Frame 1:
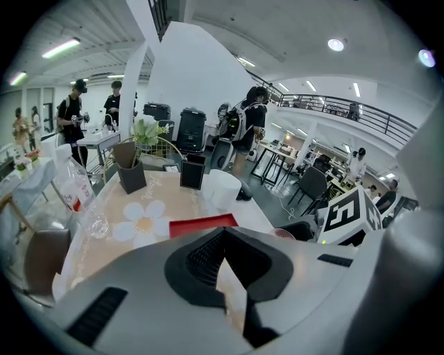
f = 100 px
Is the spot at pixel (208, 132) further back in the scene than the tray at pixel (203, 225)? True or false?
True
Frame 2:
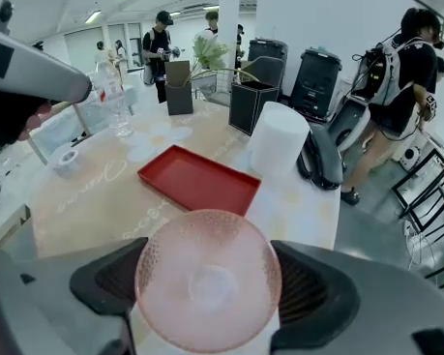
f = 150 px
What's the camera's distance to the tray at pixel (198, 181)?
0.25 metres
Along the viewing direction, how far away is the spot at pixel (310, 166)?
0.28 metres
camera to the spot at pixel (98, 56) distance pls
0.20 metres
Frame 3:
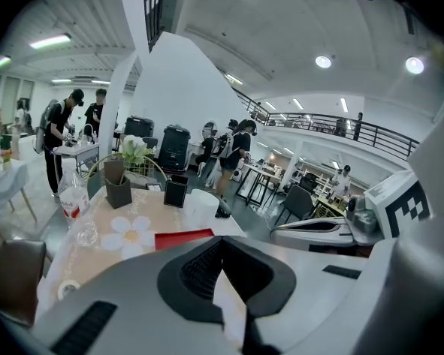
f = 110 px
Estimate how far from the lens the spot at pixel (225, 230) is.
0.43 metres
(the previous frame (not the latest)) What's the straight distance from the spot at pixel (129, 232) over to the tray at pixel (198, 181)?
0.14 metres
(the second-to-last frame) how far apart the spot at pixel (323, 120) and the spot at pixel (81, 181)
2.80 metres
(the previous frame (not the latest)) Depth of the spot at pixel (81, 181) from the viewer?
0.23 metres
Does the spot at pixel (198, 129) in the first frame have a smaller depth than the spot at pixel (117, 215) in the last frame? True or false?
False
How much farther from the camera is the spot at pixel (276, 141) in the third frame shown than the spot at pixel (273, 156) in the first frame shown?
2.68 metres
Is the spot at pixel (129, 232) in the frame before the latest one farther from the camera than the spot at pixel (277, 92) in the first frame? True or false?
False
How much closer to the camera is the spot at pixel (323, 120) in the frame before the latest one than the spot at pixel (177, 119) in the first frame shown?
0.41 metres
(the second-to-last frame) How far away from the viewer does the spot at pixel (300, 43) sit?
1.73 metres
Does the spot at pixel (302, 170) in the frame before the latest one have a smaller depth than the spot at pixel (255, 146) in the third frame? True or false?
True
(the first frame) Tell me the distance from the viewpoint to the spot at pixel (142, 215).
0.25 metres
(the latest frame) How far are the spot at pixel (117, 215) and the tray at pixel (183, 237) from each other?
0.25 metres
